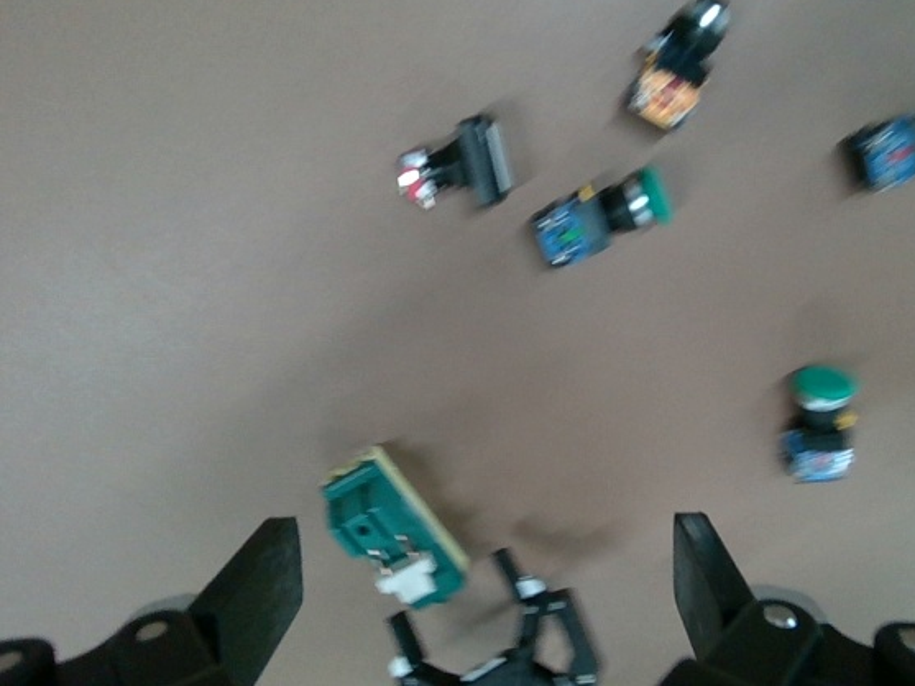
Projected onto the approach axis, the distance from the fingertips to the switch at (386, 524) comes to 24.3cm.
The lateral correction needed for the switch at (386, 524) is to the left.
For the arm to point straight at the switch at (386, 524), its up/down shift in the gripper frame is 12.1cm down.
